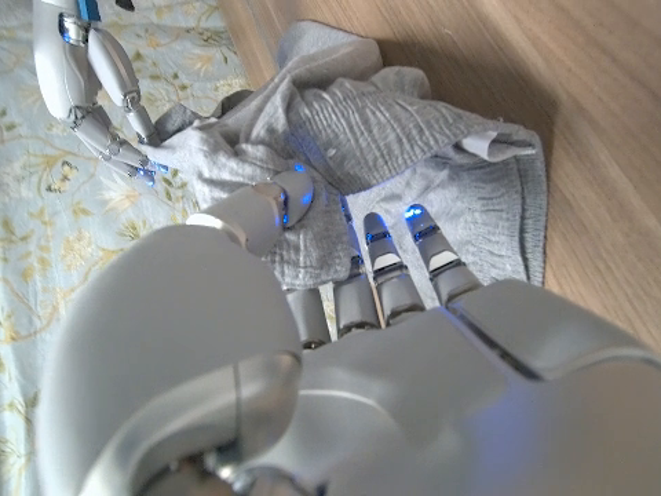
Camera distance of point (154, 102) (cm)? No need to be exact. 86 cm
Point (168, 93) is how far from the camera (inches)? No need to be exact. 35 in
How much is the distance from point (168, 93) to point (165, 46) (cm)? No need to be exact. 17 cm
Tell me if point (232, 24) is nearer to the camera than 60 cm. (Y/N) N
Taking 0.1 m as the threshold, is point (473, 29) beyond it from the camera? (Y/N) Y
